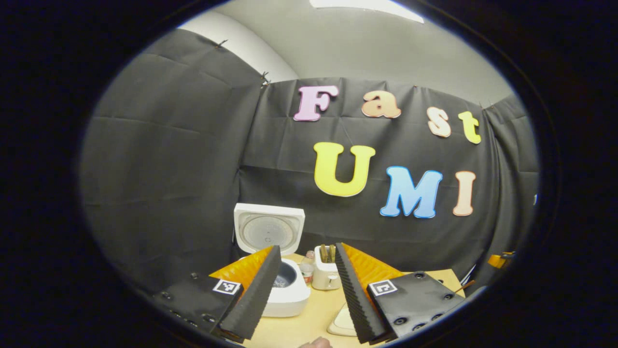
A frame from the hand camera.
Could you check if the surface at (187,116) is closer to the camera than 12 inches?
No
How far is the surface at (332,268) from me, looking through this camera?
20.6 inches
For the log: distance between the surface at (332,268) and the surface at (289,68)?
128.4 inches
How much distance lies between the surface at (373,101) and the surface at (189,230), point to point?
58.0 inches
